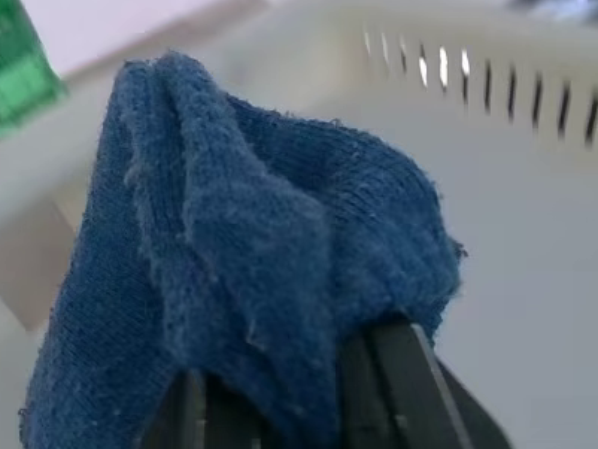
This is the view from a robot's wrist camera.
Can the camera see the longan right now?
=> nope
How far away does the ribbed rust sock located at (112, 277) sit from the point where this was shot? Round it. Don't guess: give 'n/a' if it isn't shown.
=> n/a
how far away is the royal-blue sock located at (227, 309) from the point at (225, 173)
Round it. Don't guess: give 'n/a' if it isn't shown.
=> 0.02 metres
